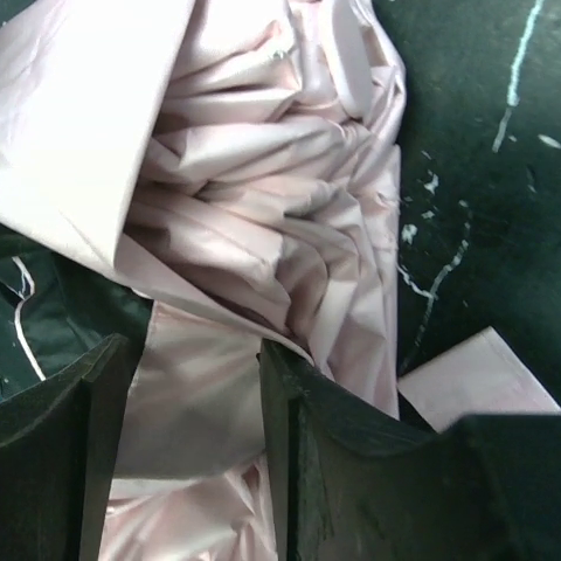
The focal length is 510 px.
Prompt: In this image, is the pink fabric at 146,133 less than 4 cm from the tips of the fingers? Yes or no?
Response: no

